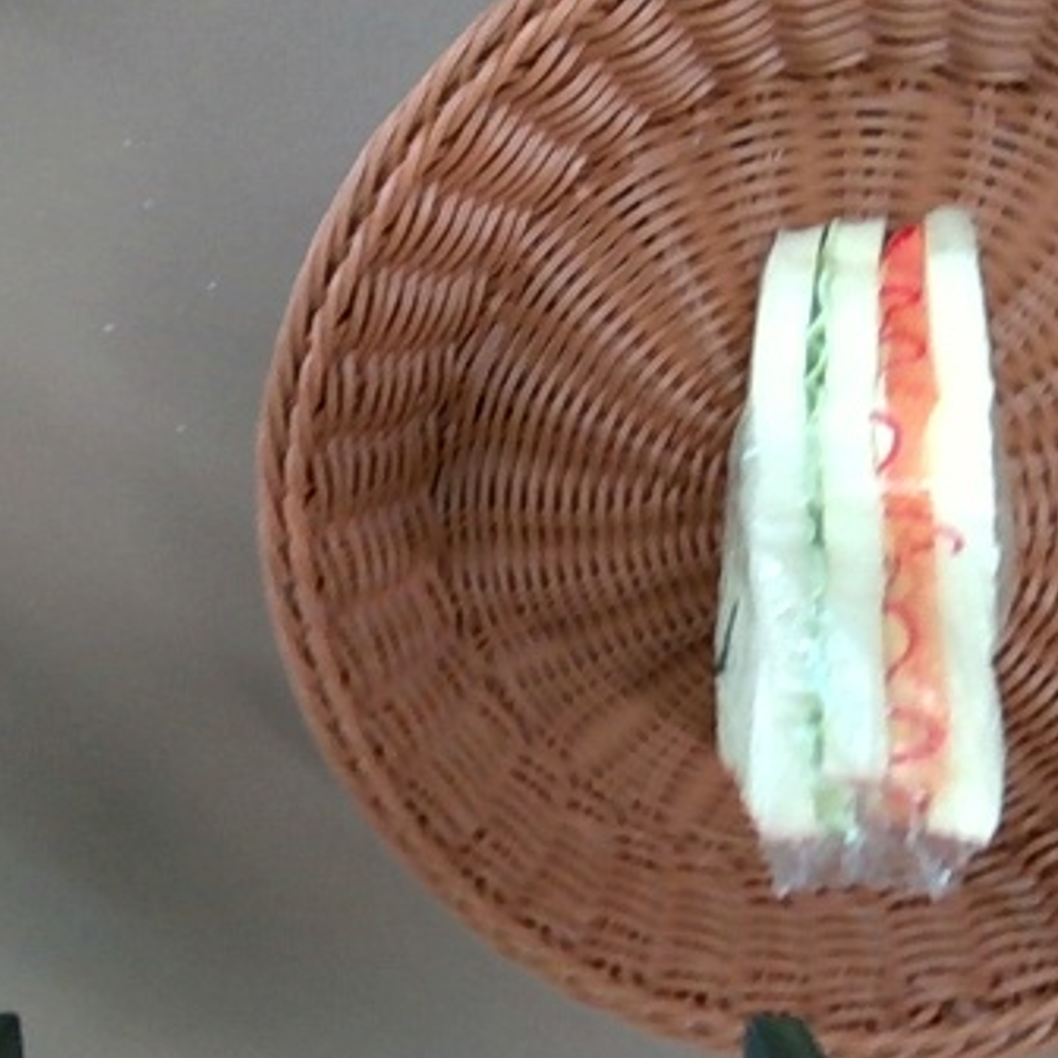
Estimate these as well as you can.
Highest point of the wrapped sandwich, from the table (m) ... 0.13
